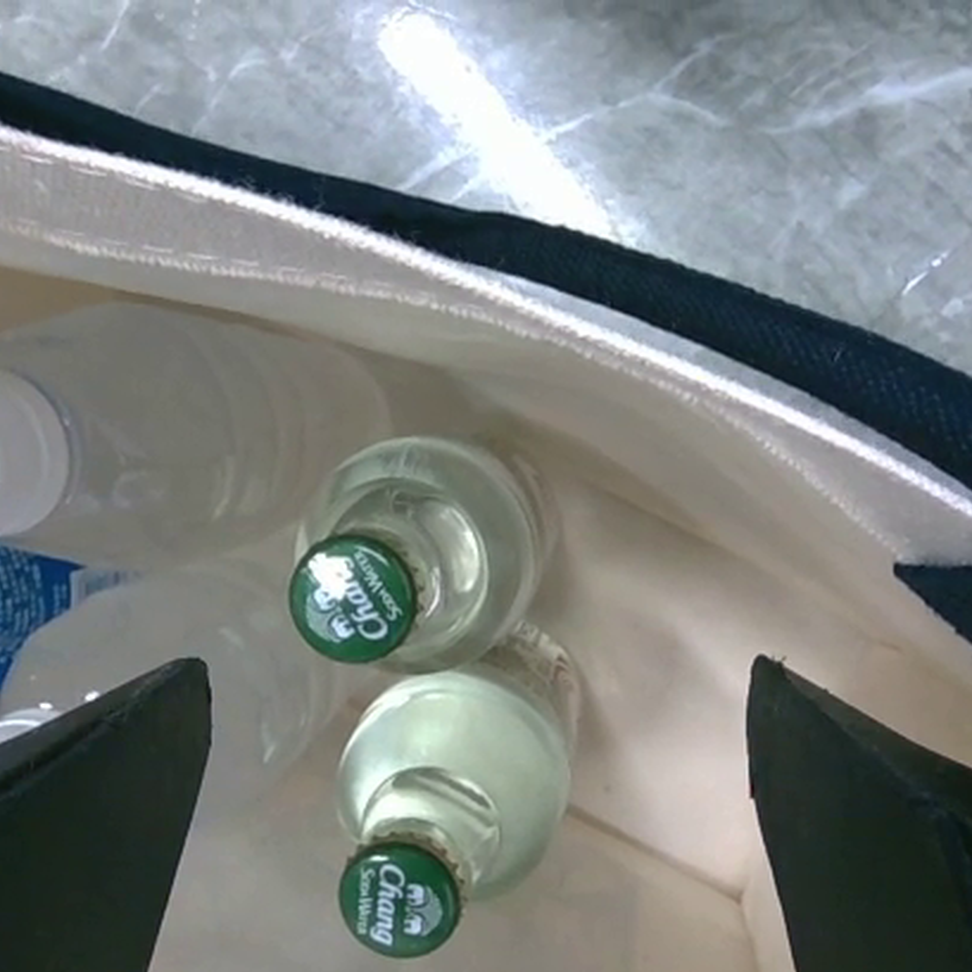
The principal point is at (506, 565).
[request] Give me the position of the blue-capped bottle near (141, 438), taking the gripper's closed fingertip point as the reference, in cm along the camera axes (x right, y down, z forward).
[reply] (-7.2, -4.5, 4.9)
